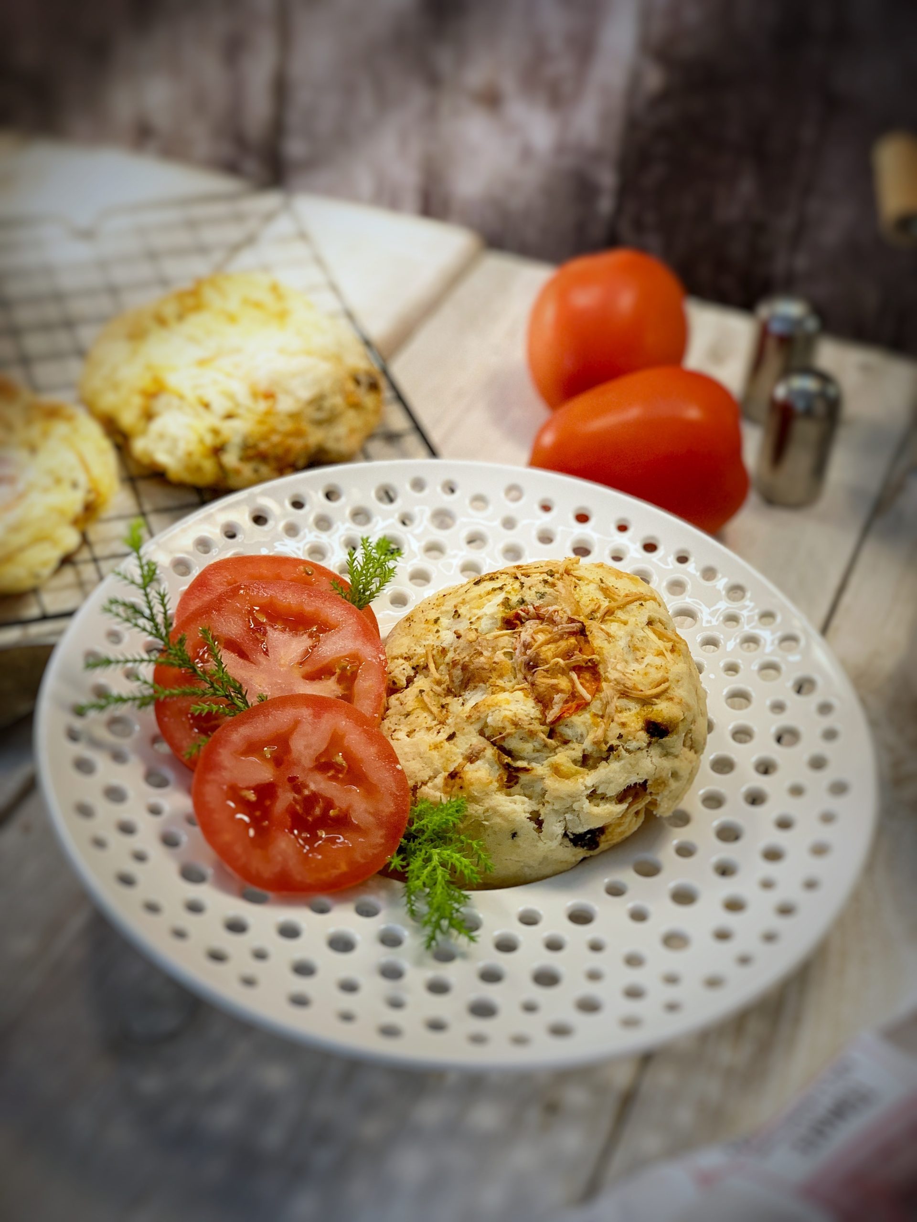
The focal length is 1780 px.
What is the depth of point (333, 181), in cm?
82.2
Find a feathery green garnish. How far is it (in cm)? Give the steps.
Position in the image: (165, 651)
Edges: (126, 537), (204, 742)
Span in pixels = sqrt((204 - 126)^2 + (742 - 537)^2) = 219 px
Actual span: about 6.5 cm
Depth = focal length * actual span / span in pixels = 1780 * 6.5 / 219 = 52.8 cm
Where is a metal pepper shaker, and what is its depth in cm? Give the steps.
Position in the image: (797, 437)
Edges: (782, 504), (815, 369)
Span in pixels = sqrt((815 - 782)^2 + (504 - 369)^2) = 139 px
Actual span: about 5.4 cm
Depth = focal length * actual span / span in pixels = 1780 * 5.4 / 139 = 69.2 cm
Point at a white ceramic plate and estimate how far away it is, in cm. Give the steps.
Position in the image: (532, 936)
Edges: (43, 784), (874, 808)
Span in pixels = sqrt((874 - 43)^2 + (808 - 784)^2) = 831 px
Actual span: about 23.3 cm
Depth = focal length * actual span / span in pixels = 1780 * 23.3 / 831 = 49.9 cm
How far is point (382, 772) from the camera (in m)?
0.51
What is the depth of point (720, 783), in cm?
53.1
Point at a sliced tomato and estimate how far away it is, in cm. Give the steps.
Position in the image: (275, 653)
Edges: (153, 677), (376, 636)
Span in pixels = sqrt((376 - 153)^2 + (677 - 636)^2) = 227 px
Actual span: about 6.8 cm
Depth = focal length * actual span / span in pixels = 1780 * 6.8 / 227 = 53.3 cm
